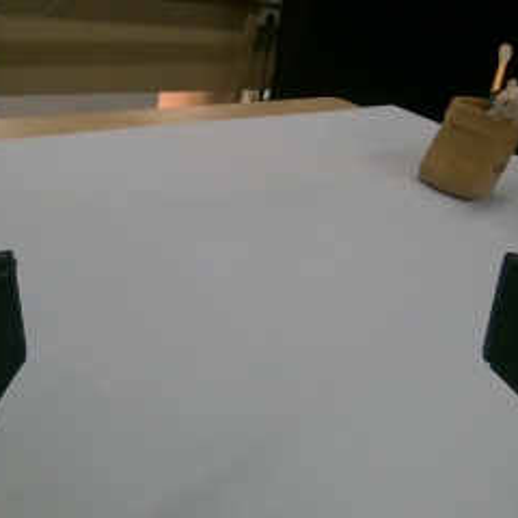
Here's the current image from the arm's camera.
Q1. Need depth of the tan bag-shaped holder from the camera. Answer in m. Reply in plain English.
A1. It's roughly 0.415 meters from the lens.

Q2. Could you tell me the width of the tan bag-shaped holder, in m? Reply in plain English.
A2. About 0.067 meters across.

